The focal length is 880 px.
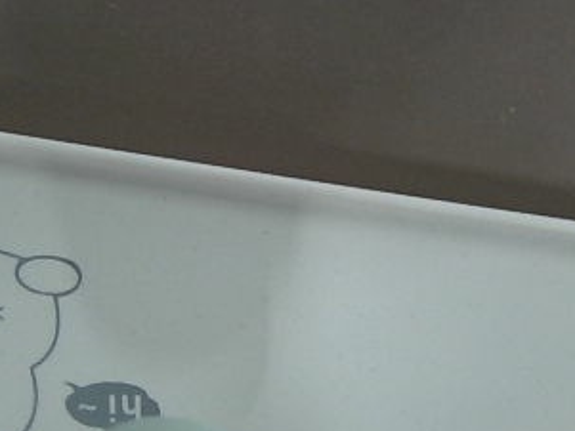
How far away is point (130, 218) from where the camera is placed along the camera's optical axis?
0.25 meters

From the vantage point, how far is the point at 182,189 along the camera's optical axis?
249mm

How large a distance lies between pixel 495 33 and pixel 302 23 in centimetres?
5.3

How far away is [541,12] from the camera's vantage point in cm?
24.5

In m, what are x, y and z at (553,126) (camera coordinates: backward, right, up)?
(-0.252, 0.074, 0.025)

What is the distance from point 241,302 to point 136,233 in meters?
0.04

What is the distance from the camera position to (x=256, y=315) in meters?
0.26

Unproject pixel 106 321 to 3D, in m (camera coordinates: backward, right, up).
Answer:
(-0.257, -0.054, -0.031)

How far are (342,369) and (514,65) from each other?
100mm

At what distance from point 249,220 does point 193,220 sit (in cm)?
1.6

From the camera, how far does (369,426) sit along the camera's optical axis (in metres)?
0.27

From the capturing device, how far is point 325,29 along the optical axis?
24.4 centimetres

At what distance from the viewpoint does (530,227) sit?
0.25m

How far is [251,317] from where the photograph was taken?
0.26 m

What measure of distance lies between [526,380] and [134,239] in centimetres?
12.2

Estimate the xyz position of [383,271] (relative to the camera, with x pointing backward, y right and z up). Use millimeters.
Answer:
(-256, 27, -16)

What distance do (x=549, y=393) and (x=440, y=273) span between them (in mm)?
50

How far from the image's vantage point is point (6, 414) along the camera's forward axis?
263mm
